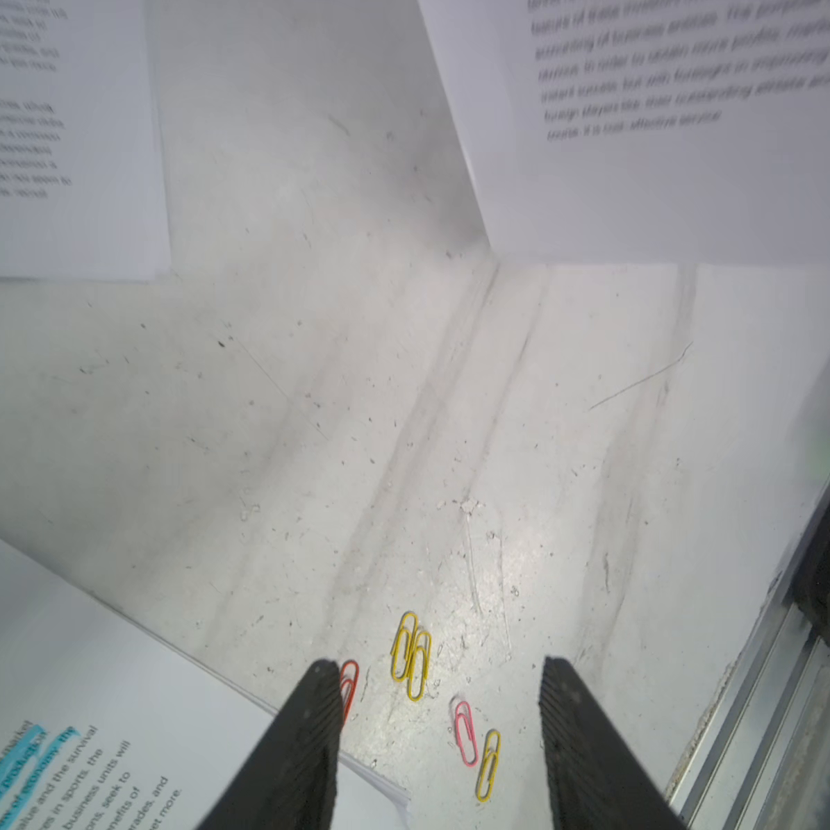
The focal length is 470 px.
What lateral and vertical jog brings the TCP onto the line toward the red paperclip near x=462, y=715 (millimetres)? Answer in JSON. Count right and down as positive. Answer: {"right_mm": 16, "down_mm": 129}
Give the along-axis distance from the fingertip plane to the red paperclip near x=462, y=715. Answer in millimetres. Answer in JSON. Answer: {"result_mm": 74}
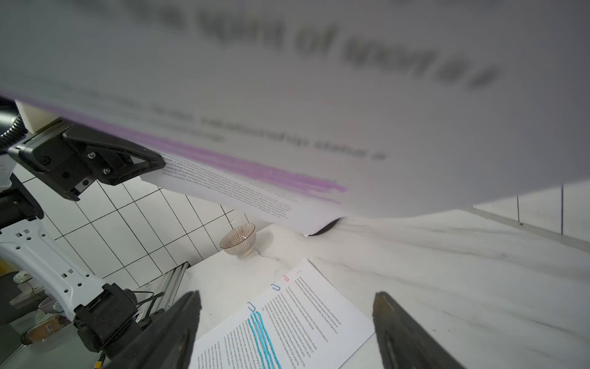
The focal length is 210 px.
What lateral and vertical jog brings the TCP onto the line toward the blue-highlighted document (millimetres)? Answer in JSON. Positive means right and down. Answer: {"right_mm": 21, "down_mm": 271}
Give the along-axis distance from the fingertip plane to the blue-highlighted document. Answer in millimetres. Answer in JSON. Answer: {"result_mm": 150}
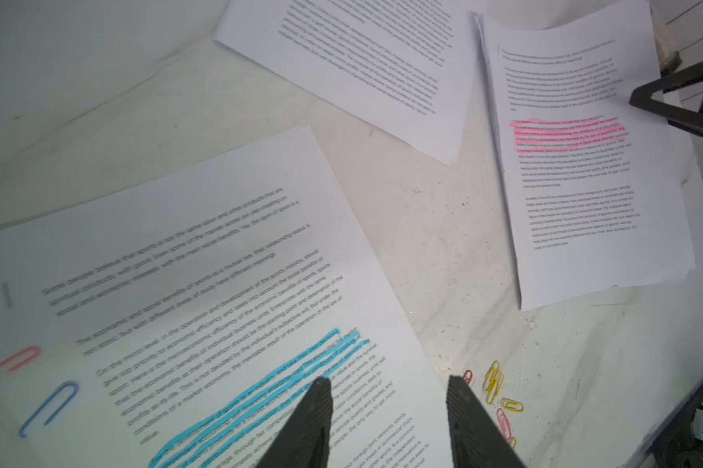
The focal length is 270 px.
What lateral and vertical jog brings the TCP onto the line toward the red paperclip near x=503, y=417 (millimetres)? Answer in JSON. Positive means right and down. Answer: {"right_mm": 113, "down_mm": 167}
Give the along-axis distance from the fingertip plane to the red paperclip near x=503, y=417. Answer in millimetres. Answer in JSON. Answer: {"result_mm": 91}
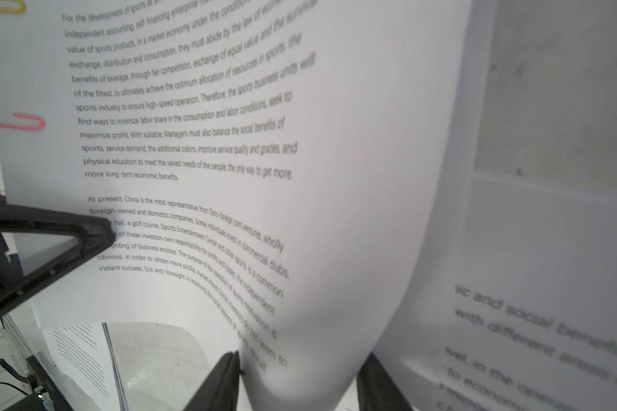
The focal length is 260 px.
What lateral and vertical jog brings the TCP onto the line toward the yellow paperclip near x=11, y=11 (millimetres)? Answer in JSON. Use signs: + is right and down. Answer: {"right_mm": -140, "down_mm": -116}
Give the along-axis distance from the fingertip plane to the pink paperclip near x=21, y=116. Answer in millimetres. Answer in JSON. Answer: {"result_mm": 79}
